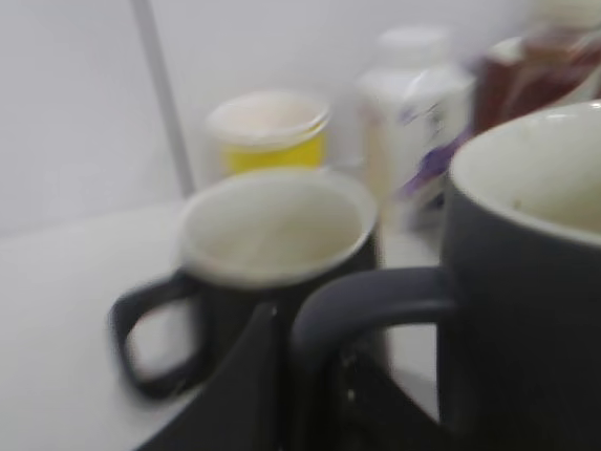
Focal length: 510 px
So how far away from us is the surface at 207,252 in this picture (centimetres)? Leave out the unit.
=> 21.6
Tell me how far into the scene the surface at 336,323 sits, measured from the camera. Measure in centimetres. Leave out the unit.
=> 8.6
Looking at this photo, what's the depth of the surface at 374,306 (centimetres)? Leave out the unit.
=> 8.4
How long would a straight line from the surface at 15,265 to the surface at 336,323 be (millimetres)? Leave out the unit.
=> 320
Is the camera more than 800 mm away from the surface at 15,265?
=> No
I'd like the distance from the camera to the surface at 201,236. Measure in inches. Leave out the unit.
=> 8.6
